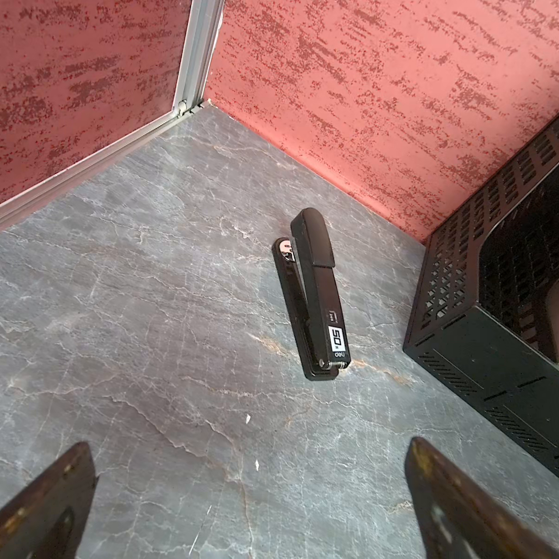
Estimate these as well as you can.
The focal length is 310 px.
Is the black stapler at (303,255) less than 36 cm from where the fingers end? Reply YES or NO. YES
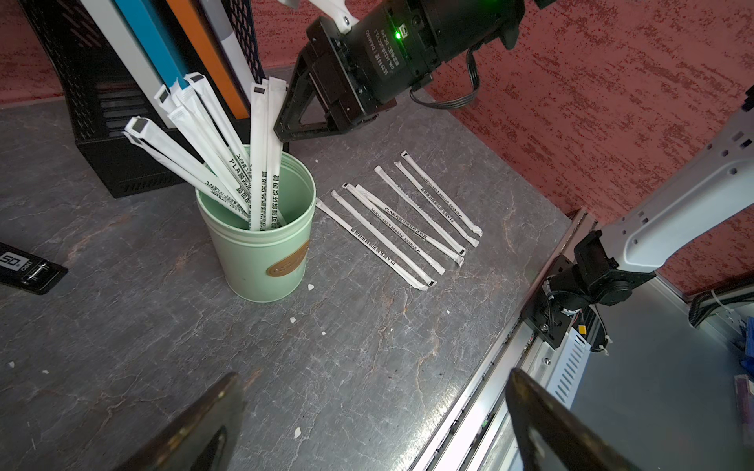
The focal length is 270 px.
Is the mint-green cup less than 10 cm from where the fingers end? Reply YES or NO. NO
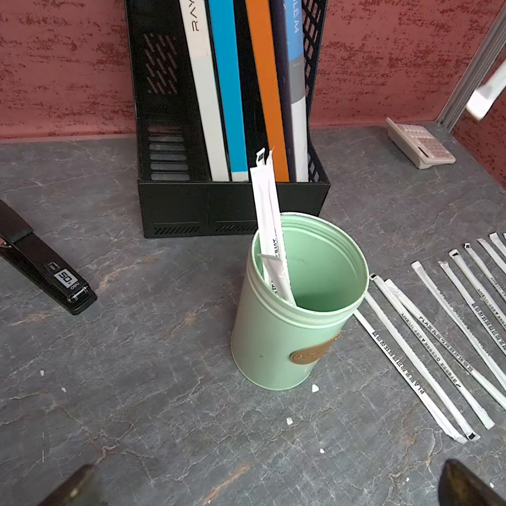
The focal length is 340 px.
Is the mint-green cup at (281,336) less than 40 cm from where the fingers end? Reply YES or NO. YES
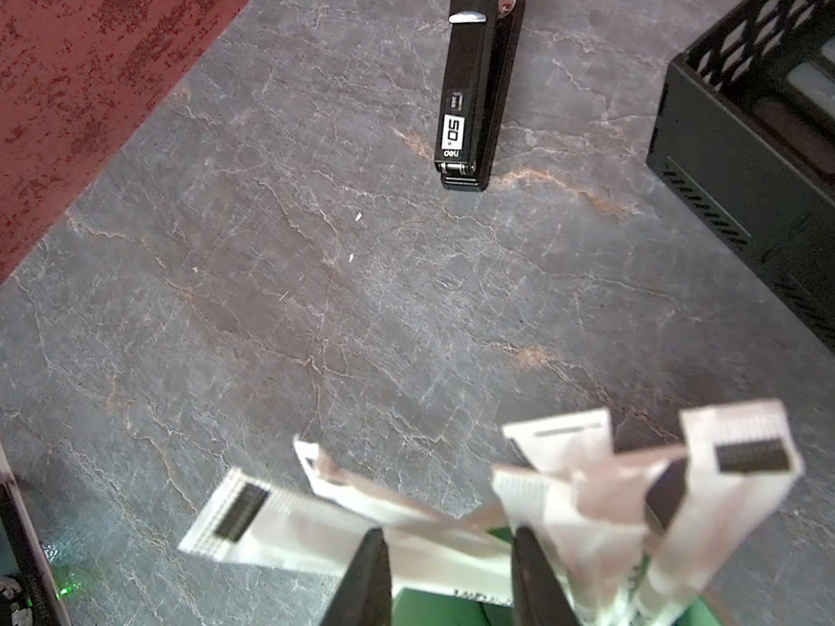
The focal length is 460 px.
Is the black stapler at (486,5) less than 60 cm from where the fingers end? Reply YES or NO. YES
